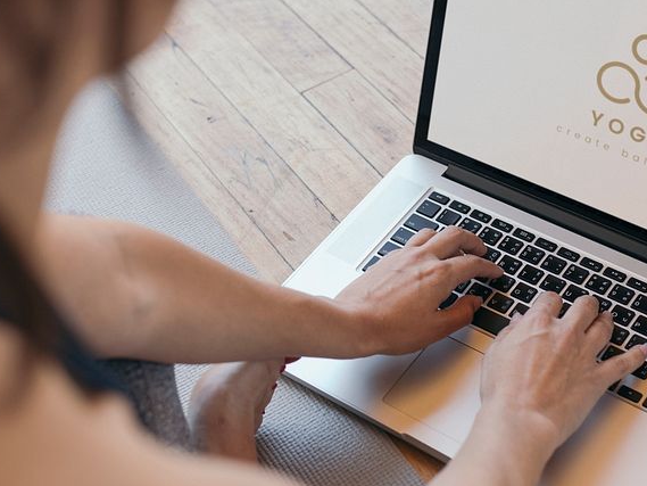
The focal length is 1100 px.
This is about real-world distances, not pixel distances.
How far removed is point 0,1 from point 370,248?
76 cm

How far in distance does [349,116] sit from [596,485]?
0.59 m

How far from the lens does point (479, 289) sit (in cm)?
104

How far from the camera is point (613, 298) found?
1.01m

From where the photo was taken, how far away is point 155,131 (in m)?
1.34

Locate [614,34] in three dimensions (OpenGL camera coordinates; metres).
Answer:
(0.26, 0.19, -0.97)

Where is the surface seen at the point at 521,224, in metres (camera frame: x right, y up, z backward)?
(0.20, 0.02, -1.09)

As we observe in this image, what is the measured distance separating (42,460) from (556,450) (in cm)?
55

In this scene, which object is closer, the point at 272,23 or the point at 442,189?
the point at 442,189

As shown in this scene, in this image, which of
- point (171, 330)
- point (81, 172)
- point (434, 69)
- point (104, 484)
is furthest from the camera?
point (81, 172)

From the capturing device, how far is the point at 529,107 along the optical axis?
1.06 metres

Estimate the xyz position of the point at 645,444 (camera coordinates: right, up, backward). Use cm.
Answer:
(27, -17, -90)

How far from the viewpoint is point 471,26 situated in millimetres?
1060

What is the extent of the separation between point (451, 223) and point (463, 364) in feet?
0.60

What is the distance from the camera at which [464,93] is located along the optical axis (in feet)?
3.60

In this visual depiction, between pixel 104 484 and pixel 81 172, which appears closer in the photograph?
pixel 104 484

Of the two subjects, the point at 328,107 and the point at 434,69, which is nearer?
the point at 434,69

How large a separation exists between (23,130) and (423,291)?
0.60 meters

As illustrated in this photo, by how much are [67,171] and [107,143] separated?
0.21 feet

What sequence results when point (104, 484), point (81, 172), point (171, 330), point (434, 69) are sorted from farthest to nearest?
point (81, 172) > point (434, 69) > point (171, 330) > point (104, 484)

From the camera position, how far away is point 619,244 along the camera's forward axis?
1047 mm

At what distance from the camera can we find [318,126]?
4.30 feet

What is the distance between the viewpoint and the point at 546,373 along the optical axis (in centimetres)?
88
